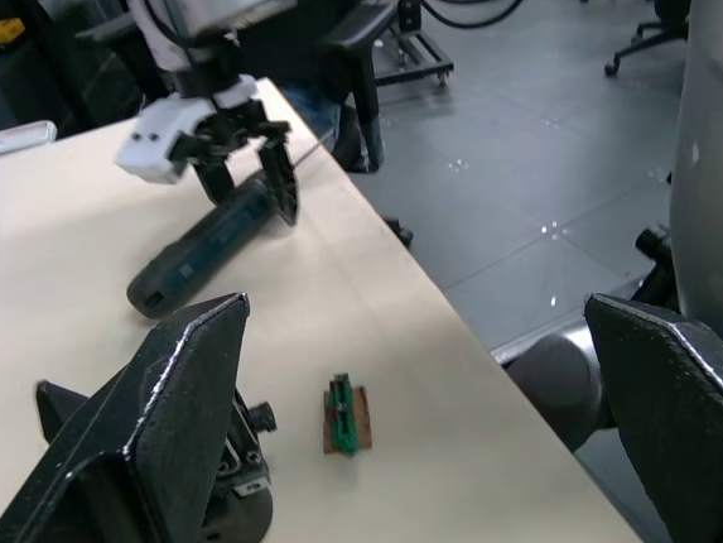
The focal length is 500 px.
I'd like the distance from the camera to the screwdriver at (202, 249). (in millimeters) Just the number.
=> 383
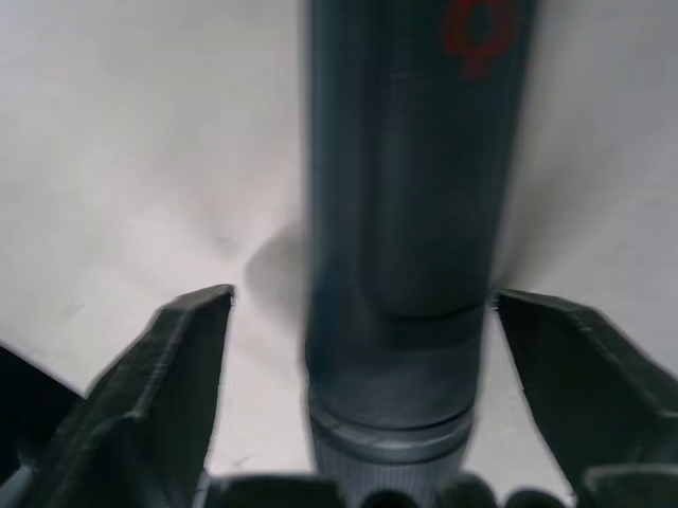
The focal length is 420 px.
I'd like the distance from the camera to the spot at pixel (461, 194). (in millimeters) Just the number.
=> 71
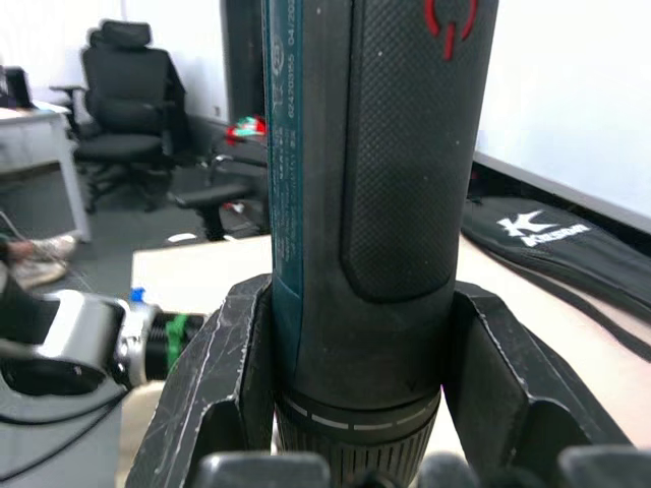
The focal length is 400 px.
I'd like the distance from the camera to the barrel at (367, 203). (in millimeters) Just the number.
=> 61
